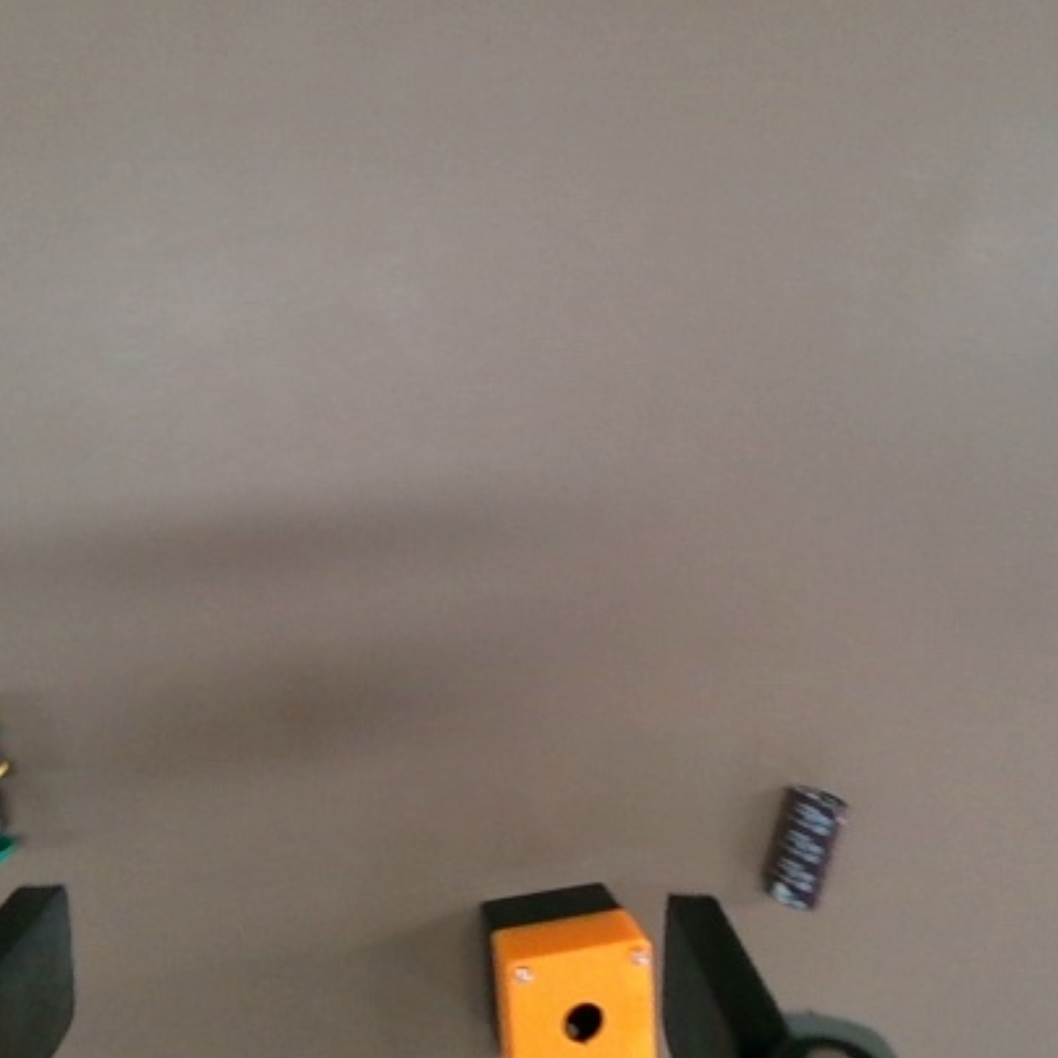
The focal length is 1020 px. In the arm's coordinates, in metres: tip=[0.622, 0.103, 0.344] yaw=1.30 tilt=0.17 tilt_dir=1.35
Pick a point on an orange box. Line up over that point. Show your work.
Orange box: at (574, 996)
Going straight down, the gripper lands at: (297, 599)
Offset right in the picture ≈ 0.127 m
Offset up in the picture ≈ -0.194 m
Picture right, in the arm's axes = (cos(yaw), sin(yaw)) = (cos(1.30), sin(1.30)) = (0.267, 0.964)
Picture up, in the arm's axes = (-sin(yaw), cos(yaw)) = (-0.964, 0.267)
Move = offset right · picture right + offset up · picture up = 0.127 · (0.267, 0.964) + (-0.194) · (-0.964, 0.267) = (0.221, 0.071) m
Goal = tip + move = (0.622, 0.103) + (0.221, 0.071) = (0.843, 0.174) m
Length of the move = √(0.221² + 0.071²) = 0.232 m
Lined up to begin with (within 0.02 m)? 0.232 ≥ 0.02, so no
